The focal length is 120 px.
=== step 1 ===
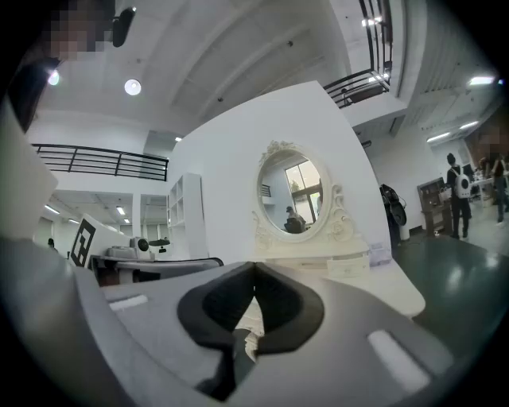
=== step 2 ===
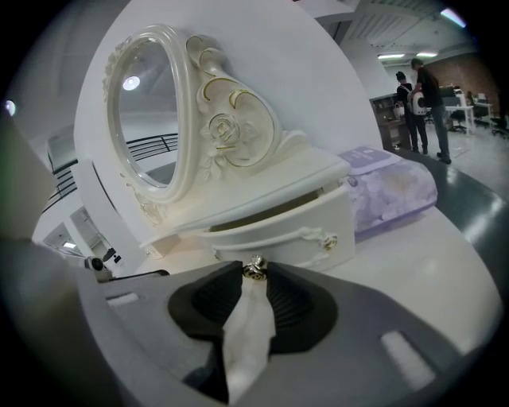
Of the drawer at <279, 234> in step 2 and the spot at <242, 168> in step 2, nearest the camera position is the drawer at <279, 234> in step 2.
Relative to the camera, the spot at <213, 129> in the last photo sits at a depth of 0.19 metres.
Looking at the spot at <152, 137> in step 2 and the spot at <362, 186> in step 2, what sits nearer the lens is the spot at <362, 186> in step 2.
